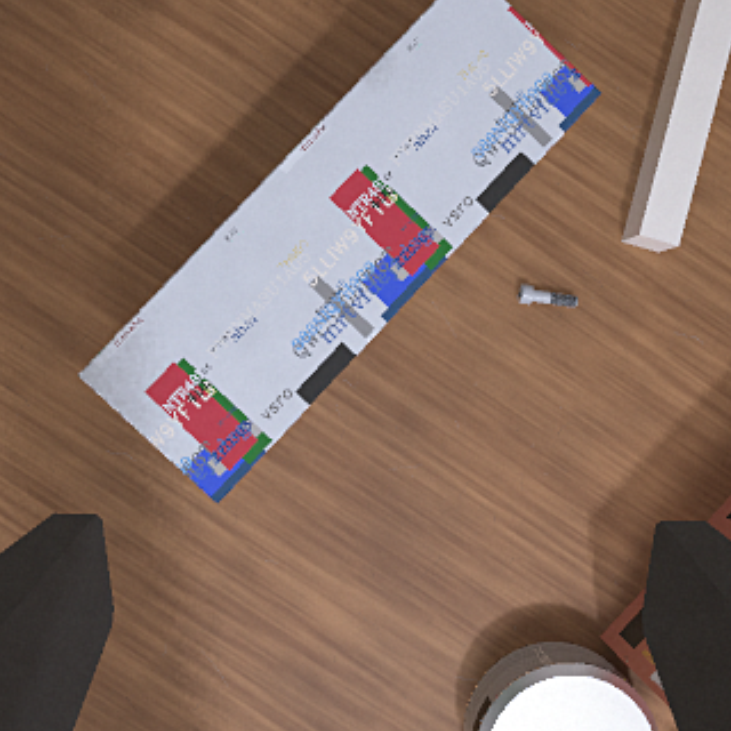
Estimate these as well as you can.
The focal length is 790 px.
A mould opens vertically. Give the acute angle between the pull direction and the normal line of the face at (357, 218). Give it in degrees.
About 0 degrees
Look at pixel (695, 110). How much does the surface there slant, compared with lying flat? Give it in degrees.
About 0 degrees
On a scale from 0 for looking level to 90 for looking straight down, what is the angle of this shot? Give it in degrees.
About 87 degrees
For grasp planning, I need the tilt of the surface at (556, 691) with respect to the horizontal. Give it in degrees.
About 1 degree
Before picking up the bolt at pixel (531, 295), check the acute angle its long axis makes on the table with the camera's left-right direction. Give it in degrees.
About 8 degrees
